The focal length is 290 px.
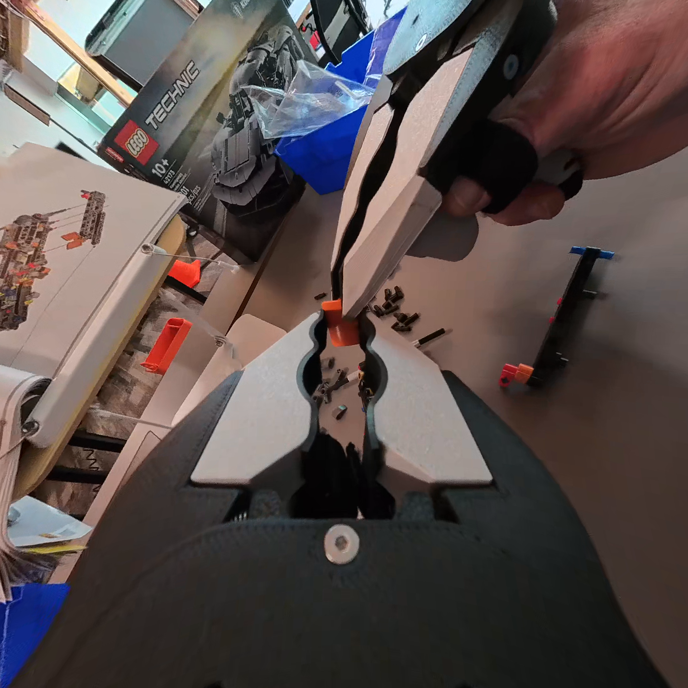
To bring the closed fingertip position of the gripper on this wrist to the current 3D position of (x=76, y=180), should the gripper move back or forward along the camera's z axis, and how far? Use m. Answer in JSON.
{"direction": "forward", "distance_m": 0.181}

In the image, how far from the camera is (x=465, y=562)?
0.154 feet

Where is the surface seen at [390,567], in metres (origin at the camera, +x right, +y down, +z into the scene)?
(0.007, 0.036, 0.046)

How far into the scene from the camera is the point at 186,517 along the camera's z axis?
0.056m

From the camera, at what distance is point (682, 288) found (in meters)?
0.179

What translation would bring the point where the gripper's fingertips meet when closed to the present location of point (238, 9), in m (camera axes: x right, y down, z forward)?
(-0.161, -0.495, 0.290)

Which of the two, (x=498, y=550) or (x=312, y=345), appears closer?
(x=498, y=550)

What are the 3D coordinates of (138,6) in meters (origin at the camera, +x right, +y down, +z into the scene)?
(-0.395, -0.647, 0.553)

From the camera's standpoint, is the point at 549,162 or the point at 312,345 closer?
the point at 312,345

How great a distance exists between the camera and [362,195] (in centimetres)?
13.5

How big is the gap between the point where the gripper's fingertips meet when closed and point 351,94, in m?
0.321

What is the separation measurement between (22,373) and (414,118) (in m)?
0.340

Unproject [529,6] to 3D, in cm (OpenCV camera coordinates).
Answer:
(5.2, -9.5, 8.1)

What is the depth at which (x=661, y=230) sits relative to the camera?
0.652 feet

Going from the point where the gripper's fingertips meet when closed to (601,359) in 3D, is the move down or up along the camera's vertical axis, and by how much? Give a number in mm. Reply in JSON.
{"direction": "down", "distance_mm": 26}

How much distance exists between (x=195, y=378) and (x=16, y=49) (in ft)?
23.389

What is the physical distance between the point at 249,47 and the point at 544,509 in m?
0.678

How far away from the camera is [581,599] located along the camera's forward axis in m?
0.046

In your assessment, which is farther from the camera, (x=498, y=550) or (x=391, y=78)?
(x=391, y=78)

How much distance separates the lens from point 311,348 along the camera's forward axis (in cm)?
10.5

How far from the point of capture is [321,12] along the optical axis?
5.433 feet

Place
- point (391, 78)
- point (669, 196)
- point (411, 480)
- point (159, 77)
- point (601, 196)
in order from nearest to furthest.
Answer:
point (411, 480)
point (391, 78)
point (669, 196)
point (601, 196)
point (159, 77)

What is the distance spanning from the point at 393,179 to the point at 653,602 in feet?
0.737

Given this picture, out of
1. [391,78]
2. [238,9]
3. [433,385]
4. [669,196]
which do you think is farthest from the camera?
[238,9]

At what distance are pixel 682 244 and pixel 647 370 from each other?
92mm

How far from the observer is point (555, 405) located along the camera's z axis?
190 mm

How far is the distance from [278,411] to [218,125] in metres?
0.562
